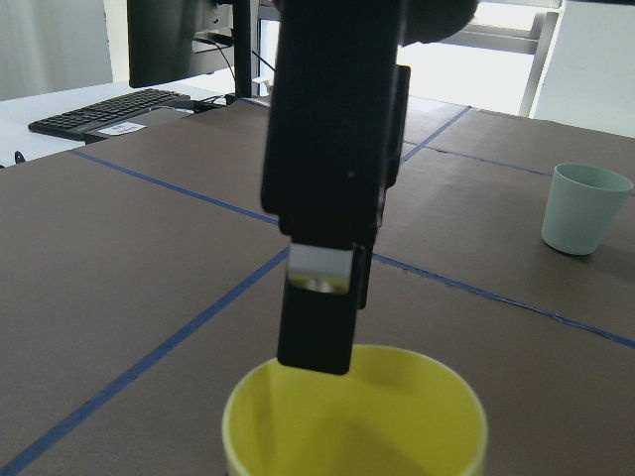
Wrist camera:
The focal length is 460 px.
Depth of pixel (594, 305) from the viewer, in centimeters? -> roughly 42.9 centimeters
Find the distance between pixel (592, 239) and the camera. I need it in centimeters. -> roughly 49.6 centimeters
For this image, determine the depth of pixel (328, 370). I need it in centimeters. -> roughly 12.7 centimeters
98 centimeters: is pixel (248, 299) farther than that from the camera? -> nope
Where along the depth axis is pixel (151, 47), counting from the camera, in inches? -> roughly 33.4 inches
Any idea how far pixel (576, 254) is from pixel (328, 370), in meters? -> roughly 0.474 meters
